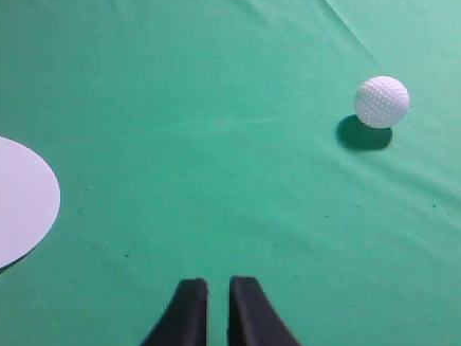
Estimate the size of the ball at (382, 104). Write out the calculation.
Physical span ≈ 3.8 cm
Endpoints: (382, 76), (382, 128)
Apparent span = 128 − 76 = 52 px
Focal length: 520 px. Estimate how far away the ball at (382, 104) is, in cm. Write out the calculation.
Depth = focal length × physical span / apparent span = 520 × 3.8 / 52 = 38.0 cm
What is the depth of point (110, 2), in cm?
52.1
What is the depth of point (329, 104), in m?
0.430
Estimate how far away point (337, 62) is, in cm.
47.7
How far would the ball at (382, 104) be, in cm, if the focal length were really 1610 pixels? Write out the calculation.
Depth = focal length × physical span / apparent span = 1610 × 3.8 / 52 = 117.7 cm
